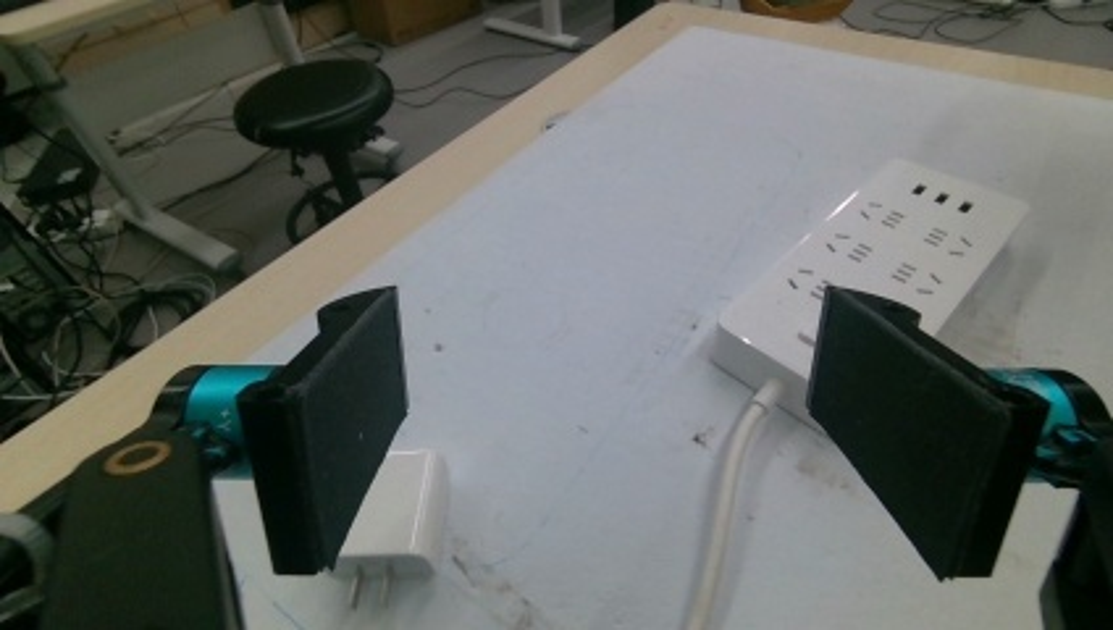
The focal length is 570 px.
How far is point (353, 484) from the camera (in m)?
0.080
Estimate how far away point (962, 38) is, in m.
2.256
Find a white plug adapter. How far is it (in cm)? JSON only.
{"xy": [392, 544], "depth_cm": 22.5}
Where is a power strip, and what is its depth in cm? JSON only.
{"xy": [906, 245], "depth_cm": 32.6}
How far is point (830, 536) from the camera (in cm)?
23.9
